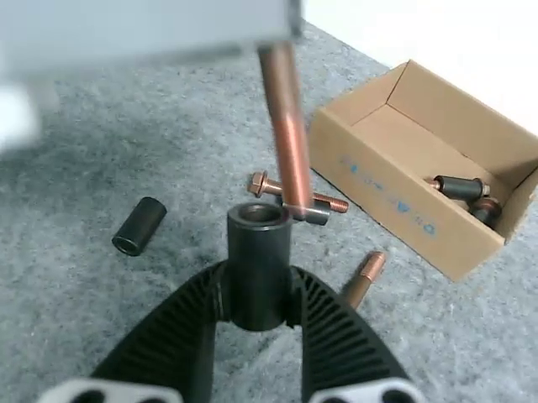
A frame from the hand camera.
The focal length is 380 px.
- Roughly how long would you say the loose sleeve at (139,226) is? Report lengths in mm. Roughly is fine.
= 38
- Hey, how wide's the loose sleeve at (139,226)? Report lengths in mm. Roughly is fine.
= 18
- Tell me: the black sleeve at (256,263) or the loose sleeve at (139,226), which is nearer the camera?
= black sleeve
